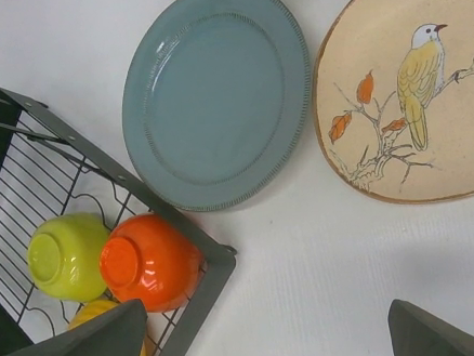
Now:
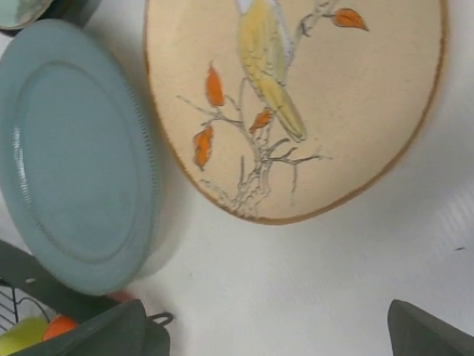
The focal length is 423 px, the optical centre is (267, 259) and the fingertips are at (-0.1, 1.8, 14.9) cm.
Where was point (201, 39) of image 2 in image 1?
[372, 52]
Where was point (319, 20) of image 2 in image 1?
[470, 75]
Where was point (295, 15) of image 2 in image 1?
[454, 66]
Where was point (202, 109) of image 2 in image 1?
[349, 100]
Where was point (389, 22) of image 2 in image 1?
out of view
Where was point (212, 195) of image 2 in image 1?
[335, 164]
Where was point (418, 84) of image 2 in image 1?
out of view
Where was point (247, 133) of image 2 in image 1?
[379, 130]
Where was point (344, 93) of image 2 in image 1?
[468, 129]
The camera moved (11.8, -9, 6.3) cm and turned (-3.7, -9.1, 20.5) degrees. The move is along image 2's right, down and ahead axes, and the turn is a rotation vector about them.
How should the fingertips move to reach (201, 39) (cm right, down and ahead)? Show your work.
Match in image 1: (372, 52)
Lens distortion: small
Without the rotation = (372, 52) rotated by (3.7, 9.1, -20.5) degrees = (358, -30)
Parallax in x = 358 - 201 = 157 px
Pixels from centre = 358 - 267 = 91 px
Depth = (focal length × move right - pixels from centre × move ahead) / parallax = (423 × 11.8 - 91 × 6.3) / 157 = (4991.4 - 573.3) / 157 = 4418.1 / 157 = 28.1 cm
Right of the camera = (x - centre x) × depth / focal length = (201 - 267) × 28.1 / 423 = -4.4 cm
Down from the camera = (y - centre y) × depth / focal length = (39 - 259) × 28.1 / 423 = -14.6 cm
From the fingertips = (right, down, depth) - fingertips = (-4.4, -14.6, 28.1) - (-0.1, 1.8, 14.9) = (-4.3, -16.4, 13.2) cm
Between the fingers? no
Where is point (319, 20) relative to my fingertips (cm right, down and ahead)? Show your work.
Match in image 1: (470, 75)
Lens distortion: small
Without the rotation = (470, 75) rotated by (3.7, 9.1, -20.5) degrees = (473, -56)
Parallax in x = 473 - 319 = 154 px
Pixels from centre = 473 - 267 = 206 px
Depth = (focal length × move right - pixels from centre × move ahead) / parallax = (423 × 11.8 - 206 × 6.3) / 154 = (4991.4 - 1297.8) / 154 = 3693.6 / 154 = 24.0 cm
Right of the camera = (x - centre x) × depth / focal length = (319 - 267) × 24.0 / 423 = 3.0 cm
Down from the camera = (y - centre y) × depth / focal length = (20 - 259) × 24.0 / 423 = -13.6 cm
From the fingertips = (right, down, depth) - fingertips = (3.0, -13.6, 24.0) - (-0.1, 1.8, 14.9) = (3.1, -15.4, 9.1) cm
Between the fingers? no
